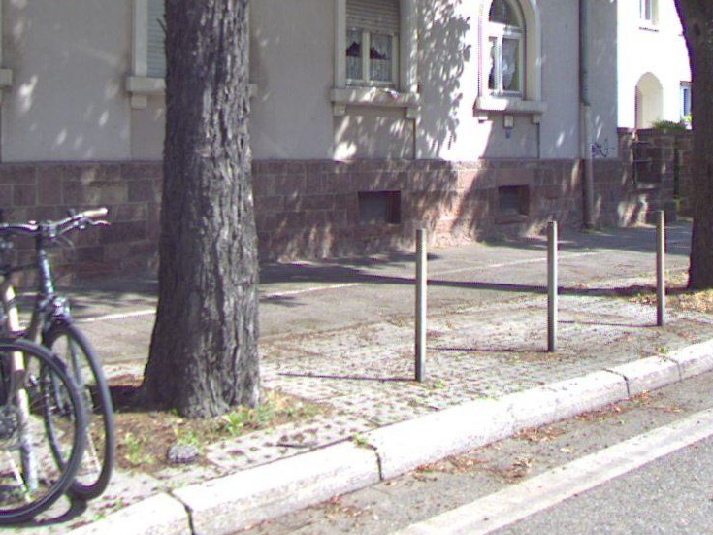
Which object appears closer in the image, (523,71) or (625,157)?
(523,71)

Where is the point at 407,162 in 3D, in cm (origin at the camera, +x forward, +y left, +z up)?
(1273, -65, 133)

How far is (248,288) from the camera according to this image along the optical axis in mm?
9052

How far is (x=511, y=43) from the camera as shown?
14759mm

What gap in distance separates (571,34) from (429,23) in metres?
3.57

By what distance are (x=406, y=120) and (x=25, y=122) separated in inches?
221

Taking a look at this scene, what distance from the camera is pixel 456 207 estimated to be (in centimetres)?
1352

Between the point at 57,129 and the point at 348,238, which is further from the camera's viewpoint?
the point at 348,238

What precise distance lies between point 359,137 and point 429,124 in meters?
1.35

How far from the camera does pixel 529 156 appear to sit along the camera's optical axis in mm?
14845

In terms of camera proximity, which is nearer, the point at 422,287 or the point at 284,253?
the point at 422,287

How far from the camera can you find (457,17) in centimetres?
1335

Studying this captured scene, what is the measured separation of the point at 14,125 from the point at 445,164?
6420mm

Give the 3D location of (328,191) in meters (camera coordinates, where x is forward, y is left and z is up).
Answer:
(11.63, 0.35, 0.88)

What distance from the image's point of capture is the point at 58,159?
8.88m

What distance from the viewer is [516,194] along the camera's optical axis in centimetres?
1489

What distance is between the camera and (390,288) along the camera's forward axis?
368 inches

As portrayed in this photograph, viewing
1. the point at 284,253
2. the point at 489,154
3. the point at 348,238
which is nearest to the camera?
the point at 284,253

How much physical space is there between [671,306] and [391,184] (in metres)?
4.31

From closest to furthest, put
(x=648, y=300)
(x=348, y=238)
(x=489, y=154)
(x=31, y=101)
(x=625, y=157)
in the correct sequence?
(x=31, y=101), (x=648, y=300), (x=348, y=238), (x=489, y=154), (x=625, y=157)

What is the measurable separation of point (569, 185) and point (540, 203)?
0.82 meters

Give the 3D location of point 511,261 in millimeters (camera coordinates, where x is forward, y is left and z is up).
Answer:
(11747, -1782, 99)

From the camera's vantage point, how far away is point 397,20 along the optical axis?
12.6 meters
